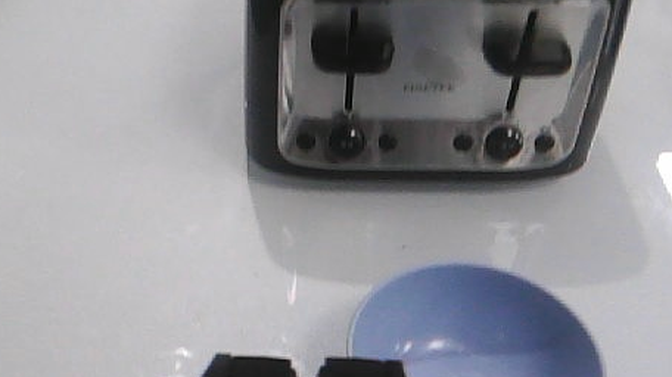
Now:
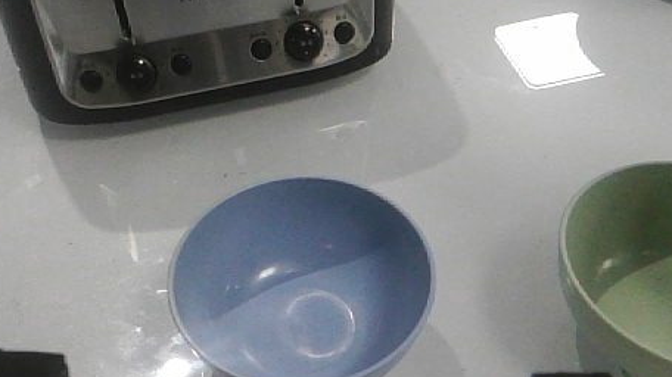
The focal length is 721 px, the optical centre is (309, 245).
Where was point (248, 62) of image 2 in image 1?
[447, 152]
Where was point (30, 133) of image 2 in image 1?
[236, 172]
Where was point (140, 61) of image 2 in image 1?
[353, 133]
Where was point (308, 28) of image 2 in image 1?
[512, 133]
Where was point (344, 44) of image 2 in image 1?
[541, 153]
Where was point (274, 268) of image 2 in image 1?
[443, 342]
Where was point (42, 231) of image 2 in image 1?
[235, 262]
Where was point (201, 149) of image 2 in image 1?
[385, 219]
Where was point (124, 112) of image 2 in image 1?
[325, 173]
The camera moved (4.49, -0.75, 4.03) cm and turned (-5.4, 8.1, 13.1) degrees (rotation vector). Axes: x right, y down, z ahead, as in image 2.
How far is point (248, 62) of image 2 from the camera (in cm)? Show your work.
Same point in image 1: (447, 152)
Lens distortion: small
Without the rotation = (447, 152) rotated by (5.4, -8.1, -13.1) degrees = (313, 67)
Shift in x = 313 − 248 = 65 px
Pixels from centre = 313 − 309 = 4 px
Depth = (focal length × move right − pixels from centre × move ahead) ÷ shift = (721 × 4.49 − 4 × 4.03) ÷ 65 = (3237.29 − 16.12) ÷ 65 = 3221.17 ÷ 65 = 49.6 cm
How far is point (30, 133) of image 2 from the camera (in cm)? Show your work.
Same point in image 1: (236, 172)
Lens distortion: small
Without the rotation = (236, 172) rotated by (5.4, -8.1, -13.1) degrees = (107, 131)
Shift in x = 107 − 30 = 77 px
Pixels from centre = 107 − 309 = -202 px
Depth = (focal length × move right − pixels from centre × move ahead) ÷ shift = (721 × 4.49 − (-202) × 4.03) ÷ 77 = (3237.29 − (-814.06)) ÷ 77 = 4051.35 ÷ 77 = 52.6 cm
